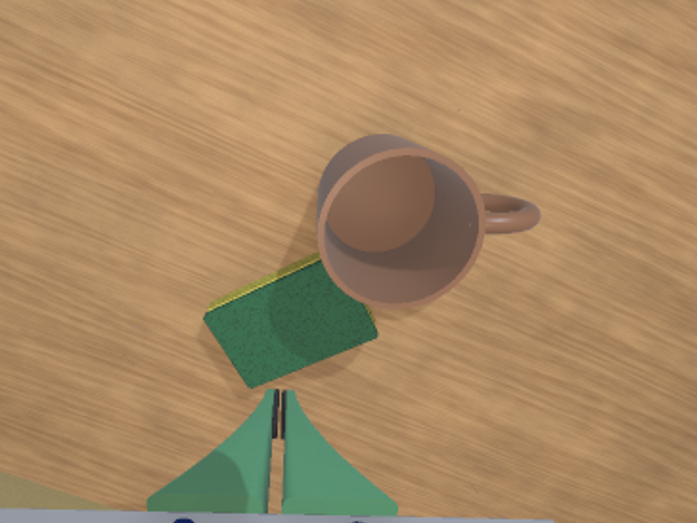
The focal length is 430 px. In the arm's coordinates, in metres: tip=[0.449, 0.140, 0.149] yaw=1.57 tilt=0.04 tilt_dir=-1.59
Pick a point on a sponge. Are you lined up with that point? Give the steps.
Sponge: pixel (288, 322)
Going straight down, the gripper lands at: (299, 247)
Error right in the image ≈ -0.005 m
Error up in the image ≈ -0.042 m
Image right, in the arm's axes = (cos(yaw), sin(yaw)) = (cos(1.57), sin(1.57)) = (0.001, 1.000)
Image up, in the arm's axes = (-sin(yaw), cos(yaw)) = (-1.000, 0.001)
Move = error right * image right + error up * image up = -0.005 * (0.001, 1.000) + (-0.042) * (-1.000, 0.001) = (0.042, -0.005) m
Goal = tip + move = (0.449, 0.140) + (0.042, -0.005) = (0.491, 0.135) m
Length of the move = sqrt(0.042^2 + (-0.005)^2) = 0.042 m
Lined up (within 0.02 m)? 0.042 >= 0.02, so no
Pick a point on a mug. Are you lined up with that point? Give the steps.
Mug: pixel (406, 221)
Going straight down, the gripper lands at: (299, 247)
Error right in the image ≈ 0.066 m
Error up in the image ≈ 0.020 m
Image right, in the arm's axes = (cos(yaw), sin(yaw)) = (cos(1.57), sin(1.57)) = (0.001, 1.000)
Image up, in the arm's axes = (-sin(yaw), cos(yaw)) = (-1.000, 0.001)
Move = error right * image right + error up * image up = 0.066 * (0.001, 1.000) + 0.020 * (-1.000, 0.001) = (-0.020, 0.066) m
Goal = tip + move = (0.449, 0.140) + (-0.020, 0.066) = (0.429, 0.206) m
Length of the move = sqrt((-0.020)^2 + 0.066^2) = 0.069 m
Lined up (within 0.02 m)? 0.069 >= 0.02, so no
